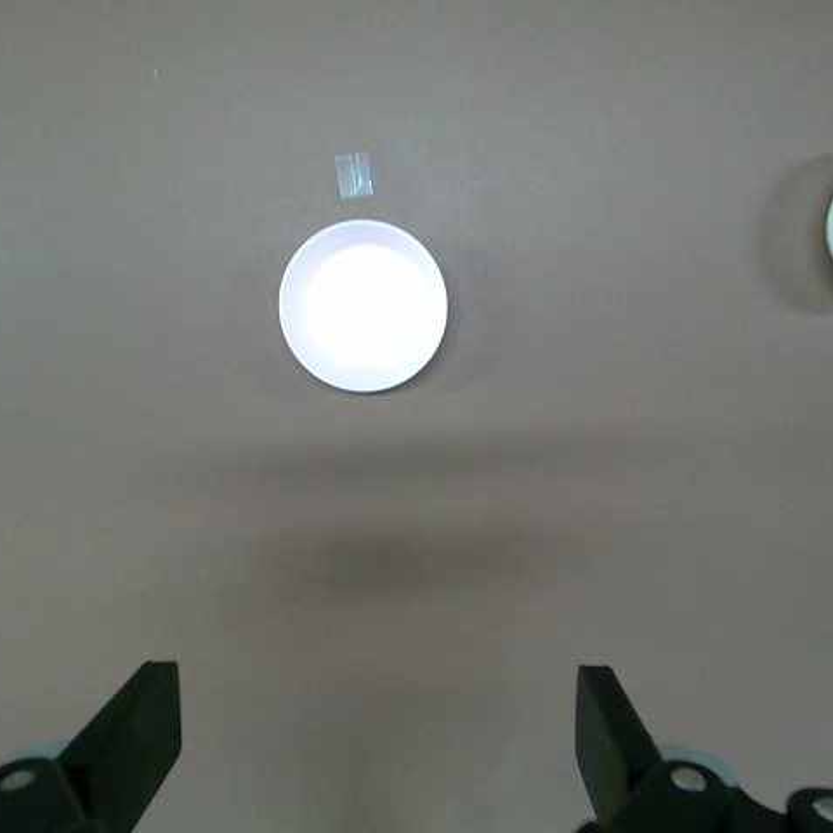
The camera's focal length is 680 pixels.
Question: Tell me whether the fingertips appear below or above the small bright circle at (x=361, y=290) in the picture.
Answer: below

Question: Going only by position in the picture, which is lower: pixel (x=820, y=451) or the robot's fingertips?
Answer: the robot's fingertips

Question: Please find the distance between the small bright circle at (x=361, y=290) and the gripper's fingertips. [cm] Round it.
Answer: 39 cm

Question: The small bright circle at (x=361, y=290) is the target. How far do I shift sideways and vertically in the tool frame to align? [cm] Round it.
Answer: left: 4 cm, up: 13 cm

